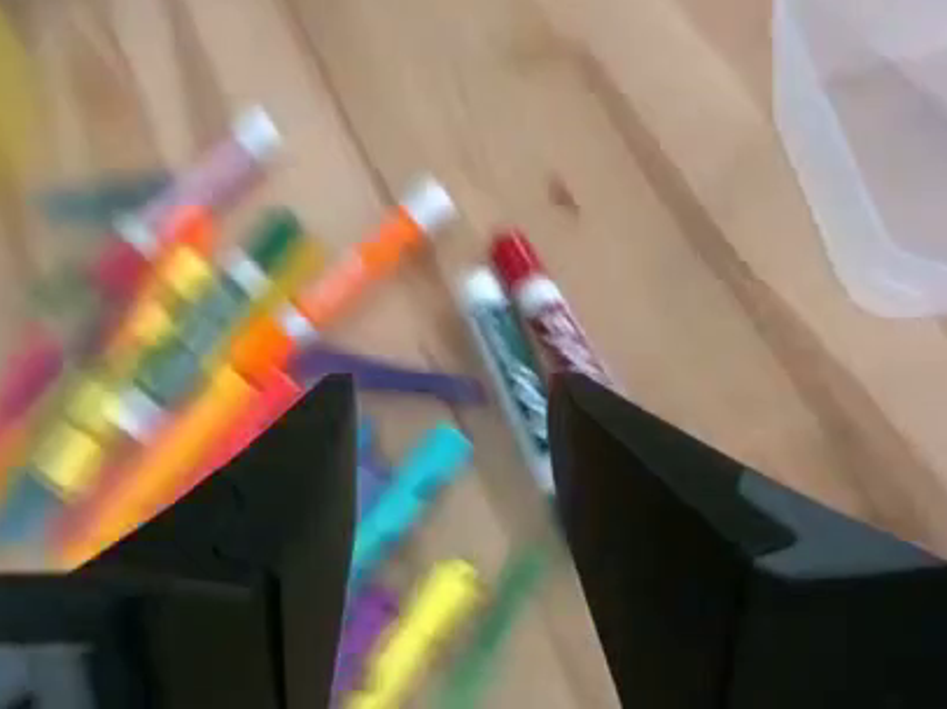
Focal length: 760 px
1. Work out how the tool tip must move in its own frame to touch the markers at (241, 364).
Left: 3.1 inches / down: 3.7 inches / forward: 8.1 inches
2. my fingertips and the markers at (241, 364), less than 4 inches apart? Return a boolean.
False
